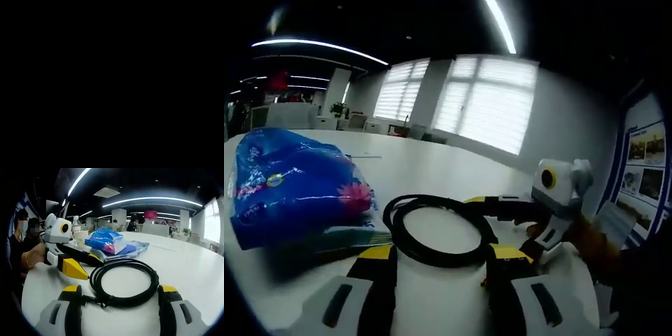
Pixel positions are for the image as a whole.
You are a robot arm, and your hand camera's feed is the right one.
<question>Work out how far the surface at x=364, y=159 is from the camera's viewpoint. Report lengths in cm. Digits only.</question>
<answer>36</answer>
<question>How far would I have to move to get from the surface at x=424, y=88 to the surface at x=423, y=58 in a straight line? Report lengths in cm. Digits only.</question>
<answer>108</answer>
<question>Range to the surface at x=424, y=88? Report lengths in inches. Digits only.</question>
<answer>110</answer>
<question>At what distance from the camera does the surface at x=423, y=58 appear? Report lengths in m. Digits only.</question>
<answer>2.83</answer>
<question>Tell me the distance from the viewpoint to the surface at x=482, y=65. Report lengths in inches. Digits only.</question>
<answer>82</answer>
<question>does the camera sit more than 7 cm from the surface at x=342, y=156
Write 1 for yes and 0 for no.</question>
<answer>1</answer>
